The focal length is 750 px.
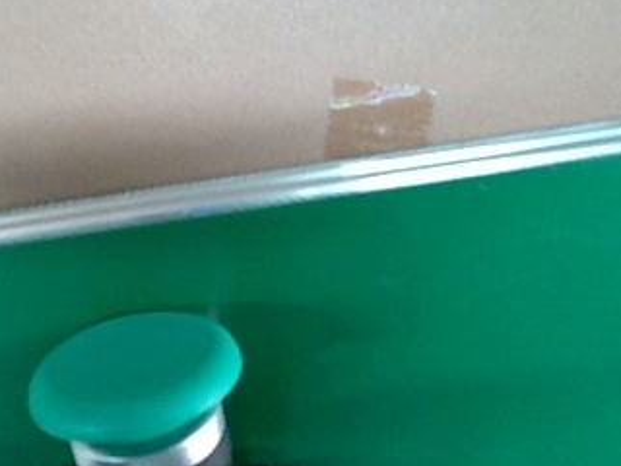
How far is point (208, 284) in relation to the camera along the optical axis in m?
0.150

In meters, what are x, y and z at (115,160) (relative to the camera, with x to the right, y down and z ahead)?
(-0.056, -0.021, 0.211)

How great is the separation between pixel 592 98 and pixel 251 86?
98 millimetres

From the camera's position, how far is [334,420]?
161 millimetres

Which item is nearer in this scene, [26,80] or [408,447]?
[408,447]

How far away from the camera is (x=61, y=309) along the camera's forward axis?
0.148m

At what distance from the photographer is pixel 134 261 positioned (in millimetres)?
147

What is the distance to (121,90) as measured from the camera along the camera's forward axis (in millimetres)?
206

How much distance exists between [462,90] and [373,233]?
0.084m

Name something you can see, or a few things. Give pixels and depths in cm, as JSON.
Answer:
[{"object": "green-capped button", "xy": [136, 377], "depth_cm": 13.3}]

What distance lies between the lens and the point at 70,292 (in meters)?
0.148

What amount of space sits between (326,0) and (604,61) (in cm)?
8.1

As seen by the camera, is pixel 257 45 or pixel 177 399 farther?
pixel 257 45

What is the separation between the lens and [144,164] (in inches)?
8.35

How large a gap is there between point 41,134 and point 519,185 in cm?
13.0

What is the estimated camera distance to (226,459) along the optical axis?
14.0cm

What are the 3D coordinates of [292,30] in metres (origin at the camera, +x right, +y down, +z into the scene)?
(-0.005, -0.056, 0.208)

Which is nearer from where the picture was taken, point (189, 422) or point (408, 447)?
point (189, 422)
